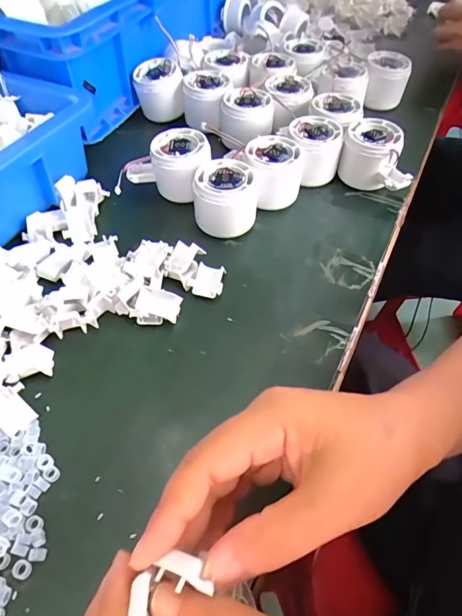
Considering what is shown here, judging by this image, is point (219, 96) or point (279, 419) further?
point (219, 96)

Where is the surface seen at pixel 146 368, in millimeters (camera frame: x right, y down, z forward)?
(-63, 45, 313)

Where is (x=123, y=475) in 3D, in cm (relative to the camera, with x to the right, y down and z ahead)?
(-6.8, 10.6, 26.4)

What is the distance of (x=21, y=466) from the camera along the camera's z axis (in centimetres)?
26.3

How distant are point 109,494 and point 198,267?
0.609 ft

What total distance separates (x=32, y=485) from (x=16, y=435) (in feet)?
0.121

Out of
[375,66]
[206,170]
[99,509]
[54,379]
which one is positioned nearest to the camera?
[99,509]

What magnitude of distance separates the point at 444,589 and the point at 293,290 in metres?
0.277

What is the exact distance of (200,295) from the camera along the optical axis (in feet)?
1.157

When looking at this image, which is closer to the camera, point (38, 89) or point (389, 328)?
point (38, 89)

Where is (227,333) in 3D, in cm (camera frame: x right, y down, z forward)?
(-0.2, 2.1, 33.5)

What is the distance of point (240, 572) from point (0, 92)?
46.1cm

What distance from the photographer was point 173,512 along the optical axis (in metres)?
0.171

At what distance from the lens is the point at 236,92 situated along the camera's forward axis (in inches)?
18.54

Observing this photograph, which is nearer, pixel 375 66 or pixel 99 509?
pixel 99 509

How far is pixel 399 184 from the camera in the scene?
41.8 centimetres

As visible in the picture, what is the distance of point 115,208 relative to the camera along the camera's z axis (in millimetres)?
420

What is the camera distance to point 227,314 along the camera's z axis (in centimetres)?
34.3

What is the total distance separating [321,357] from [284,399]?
0.133 meters

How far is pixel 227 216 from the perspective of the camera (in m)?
0.376

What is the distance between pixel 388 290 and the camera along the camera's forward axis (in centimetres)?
92.1

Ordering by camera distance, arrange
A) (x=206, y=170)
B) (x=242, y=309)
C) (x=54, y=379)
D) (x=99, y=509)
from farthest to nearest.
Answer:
(x=206, y=170)
(x=242, y=309)
(x=54, y=379)
(x=99, y=509)

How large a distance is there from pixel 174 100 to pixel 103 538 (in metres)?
0.461
